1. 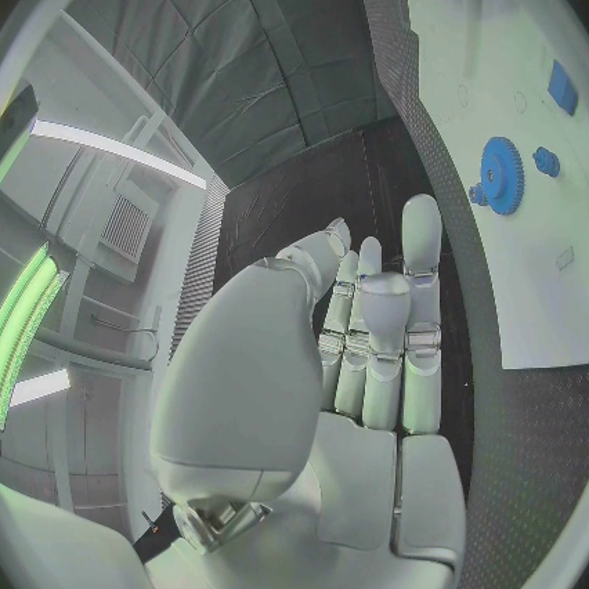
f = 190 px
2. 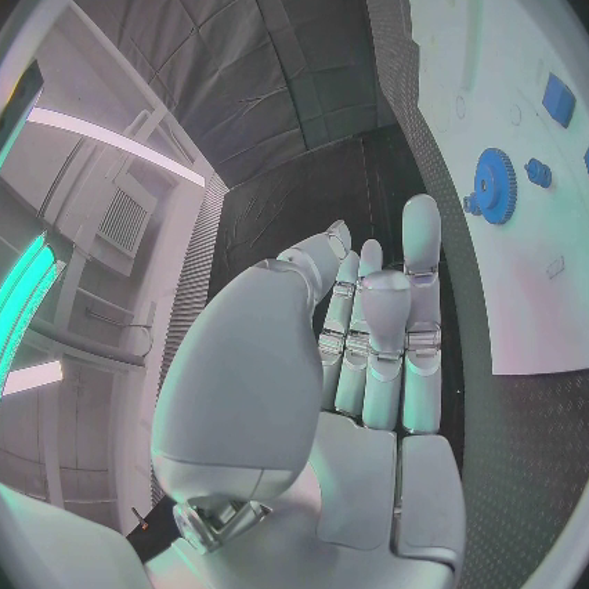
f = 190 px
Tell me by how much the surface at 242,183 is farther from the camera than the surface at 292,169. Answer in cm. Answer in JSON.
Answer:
{"answer_cm": 24.7}
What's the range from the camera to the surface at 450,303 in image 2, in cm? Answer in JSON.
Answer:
{"answer_cm": 56.8}
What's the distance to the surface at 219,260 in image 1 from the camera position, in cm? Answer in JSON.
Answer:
{"answer_cm": 128.2}
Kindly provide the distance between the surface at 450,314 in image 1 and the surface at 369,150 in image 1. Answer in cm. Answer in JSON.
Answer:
{"answer_cm": 81.1}
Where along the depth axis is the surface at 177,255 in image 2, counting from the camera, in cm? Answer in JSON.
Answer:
{"answer_cm": 164.8}
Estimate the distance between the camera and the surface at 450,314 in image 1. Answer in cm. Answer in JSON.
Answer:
{"answer_cm": 54.9}
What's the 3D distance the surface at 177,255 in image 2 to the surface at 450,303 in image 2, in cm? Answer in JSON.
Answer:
{"answer_cm": 208.2}
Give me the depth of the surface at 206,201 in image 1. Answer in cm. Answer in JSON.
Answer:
{"answer_cm": 170.2}
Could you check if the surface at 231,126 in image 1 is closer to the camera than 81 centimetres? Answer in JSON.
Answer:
{"answer": false}
